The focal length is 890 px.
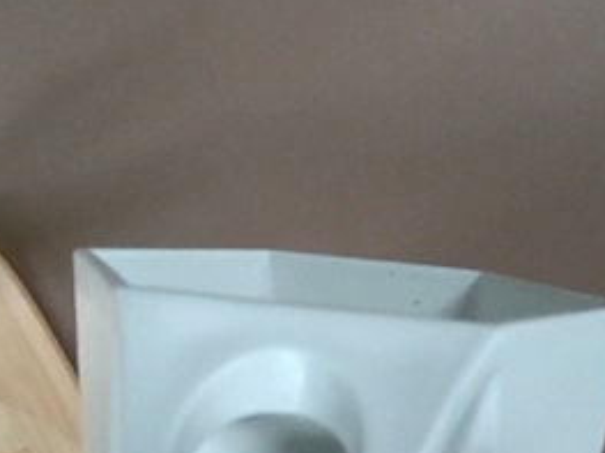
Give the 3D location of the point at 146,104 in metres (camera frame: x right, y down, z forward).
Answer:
(-0.066, -0.050, 0.395)

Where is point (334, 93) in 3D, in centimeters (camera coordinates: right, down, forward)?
(1.5, -5.7, 40.3)

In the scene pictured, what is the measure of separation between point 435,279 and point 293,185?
22.7cm

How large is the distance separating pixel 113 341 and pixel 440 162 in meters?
0.313

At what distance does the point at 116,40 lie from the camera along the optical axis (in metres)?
0.393

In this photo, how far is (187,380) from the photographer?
11.0cm

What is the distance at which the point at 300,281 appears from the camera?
0.182 metres

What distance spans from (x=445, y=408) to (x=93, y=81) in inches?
12.44

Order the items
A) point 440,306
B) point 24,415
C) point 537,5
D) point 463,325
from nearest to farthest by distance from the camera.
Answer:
point 463,325 → point 440,306 → point 24,415 → point 537,5

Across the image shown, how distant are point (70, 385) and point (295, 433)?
298 millimetres

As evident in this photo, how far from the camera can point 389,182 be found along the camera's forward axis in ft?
1.336

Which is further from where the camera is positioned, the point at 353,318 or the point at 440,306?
the point at 440,306

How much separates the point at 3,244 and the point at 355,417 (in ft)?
1.033

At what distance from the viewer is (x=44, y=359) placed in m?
0.385

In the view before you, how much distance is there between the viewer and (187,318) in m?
0.110

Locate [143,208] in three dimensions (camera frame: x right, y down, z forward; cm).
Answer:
(-6.8, -0.7, 39.7)

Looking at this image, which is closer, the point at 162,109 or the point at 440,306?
the point at 440,306

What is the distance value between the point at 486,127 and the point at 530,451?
0.311 meters

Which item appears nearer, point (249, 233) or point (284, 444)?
point (284, 444)

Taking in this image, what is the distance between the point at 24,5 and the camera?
15.31 inches

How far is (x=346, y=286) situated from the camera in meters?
0.178

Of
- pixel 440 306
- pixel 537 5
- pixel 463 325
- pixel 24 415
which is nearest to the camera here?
pixel 463 325

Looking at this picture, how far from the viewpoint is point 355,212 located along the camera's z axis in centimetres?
40.6
